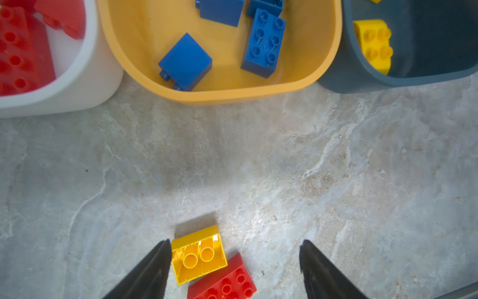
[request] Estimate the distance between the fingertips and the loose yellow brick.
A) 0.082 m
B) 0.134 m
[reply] A) 0.082 m
